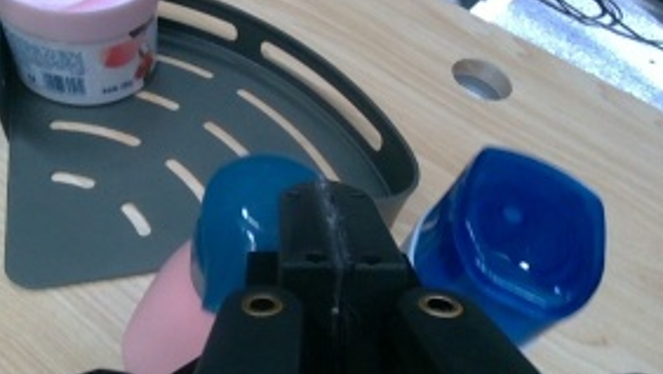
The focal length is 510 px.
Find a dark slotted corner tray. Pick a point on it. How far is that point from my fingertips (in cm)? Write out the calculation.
Where the fingertips would meet: at (309, 231), depth ≈ 11.2 cm
Dark slotted corner tray: at (116, 161), depth ≈ 30.5 cm
Ahead = object depth − fingertip depth = 30.5 − 11.2 = 19.3 cm
Right of the fingertips ≈ -10.0 cm
Down from the fingertips ≈ -3.1 cm
Total distance = √(ahead² + right² + down²) = √(19.3² + (-10.0)² + (-3.1)²) = 22.0 cm
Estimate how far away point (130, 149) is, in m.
0.312
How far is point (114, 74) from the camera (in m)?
0.311
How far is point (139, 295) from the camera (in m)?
0.259
